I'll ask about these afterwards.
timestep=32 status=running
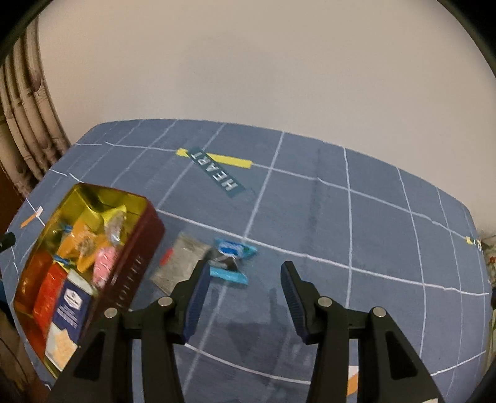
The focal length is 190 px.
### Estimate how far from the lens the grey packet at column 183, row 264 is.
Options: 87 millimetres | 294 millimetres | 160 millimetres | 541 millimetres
160 millimetres

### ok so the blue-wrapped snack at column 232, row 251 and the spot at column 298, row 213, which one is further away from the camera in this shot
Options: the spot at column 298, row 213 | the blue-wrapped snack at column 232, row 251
the spot at column 298, row 213

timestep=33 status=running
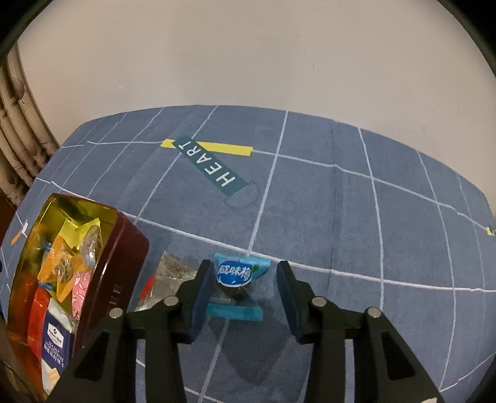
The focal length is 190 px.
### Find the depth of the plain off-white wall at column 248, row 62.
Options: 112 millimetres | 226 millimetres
226 millimetres

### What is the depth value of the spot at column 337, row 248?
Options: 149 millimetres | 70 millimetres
149 millimetres

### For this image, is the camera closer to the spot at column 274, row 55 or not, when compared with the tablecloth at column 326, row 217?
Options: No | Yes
No

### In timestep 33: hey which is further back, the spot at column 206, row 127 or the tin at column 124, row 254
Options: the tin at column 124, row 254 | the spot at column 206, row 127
the spot at column 206, row 127

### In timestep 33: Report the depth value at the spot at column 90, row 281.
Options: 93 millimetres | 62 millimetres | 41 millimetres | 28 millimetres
93 millimetres

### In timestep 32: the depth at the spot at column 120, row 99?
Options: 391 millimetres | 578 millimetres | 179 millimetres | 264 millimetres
391 millimetres

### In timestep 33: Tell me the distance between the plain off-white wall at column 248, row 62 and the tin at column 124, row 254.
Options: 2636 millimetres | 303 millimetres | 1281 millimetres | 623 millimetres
303 millimetres

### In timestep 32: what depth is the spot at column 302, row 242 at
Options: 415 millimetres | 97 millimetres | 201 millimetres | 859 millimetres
201 millimetres

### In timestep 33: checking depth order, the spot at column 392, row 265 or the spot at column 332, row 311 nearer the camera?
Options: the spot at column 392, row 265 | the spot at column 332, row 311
the spot at column 332, row 311

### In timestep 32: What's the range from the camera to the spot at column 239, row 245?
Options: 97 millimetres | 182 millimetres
182 millimetres

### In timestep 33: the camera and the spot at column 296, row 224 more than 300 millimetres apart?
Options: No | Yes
No

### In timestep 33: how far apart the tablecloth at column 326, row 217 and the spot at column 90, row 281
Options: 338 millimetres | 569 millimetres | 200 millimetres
200 millimetres

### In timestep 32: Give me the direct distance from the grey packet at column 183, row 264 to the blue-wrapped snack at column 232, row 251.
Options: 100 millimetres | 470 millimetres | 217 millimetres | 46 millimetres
46 millimetres

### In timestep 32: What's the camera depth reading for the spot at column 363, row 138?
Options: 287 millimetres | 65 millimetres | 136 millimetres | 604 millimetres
287 millimetres

